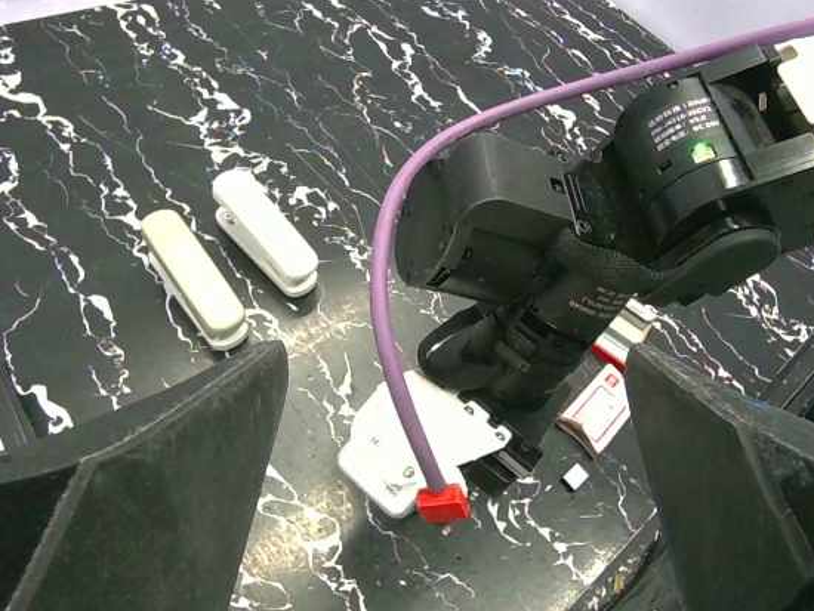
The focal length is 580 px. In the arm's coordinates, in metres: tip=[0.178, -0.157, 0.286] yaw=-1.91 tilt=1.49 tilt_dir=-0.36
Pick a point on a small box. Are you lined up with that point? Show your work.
Small box: at (600, 407)
Where the gripper would land, going straight down: (355, 556)
Gap right in the picture ≈ 0.175 m
Gap up in the picture ≈ 0.113 m
Picture right, in the arm's axes = (cos(yaw), sin(yaw)) = (cos(-1.91), sin(-1.91)) = (-0.333, -0.943)
Picture up, in the arm's axes = (-sin(yaw), cos(yaw)) = (0.943, -0.333)
Move = gap right * picture right + gap up * picture up = 0.175 * (-0.333, -0.943) + 0.113 * (0.943, -0.333) = (0.048, -0.203) m
Target = tip + move = (0.178, -0.157) + (0.048, -0.203) = (0.226, -0.360) m
Length of the move = sqrt(0.048^2 + (-0.203)^2) = 0.209 m
Lined up (within 0.02 m)? 0.209 >= 0.02, so no
